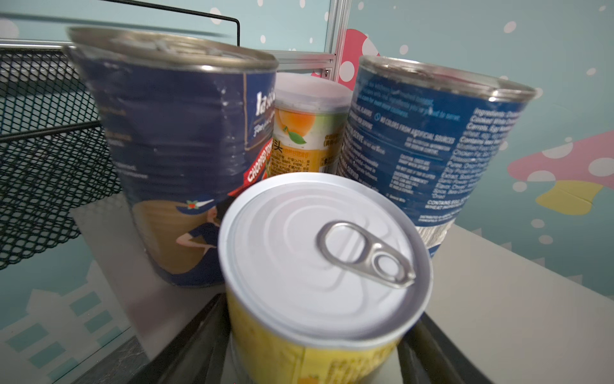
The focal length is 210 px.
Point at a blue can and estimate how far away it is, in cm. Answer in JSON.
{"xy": [431, 120], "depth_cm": 9.0}
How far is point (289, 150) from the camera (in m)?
0.16
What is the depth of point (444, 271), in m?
0.15
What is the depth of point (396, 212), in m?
0.09
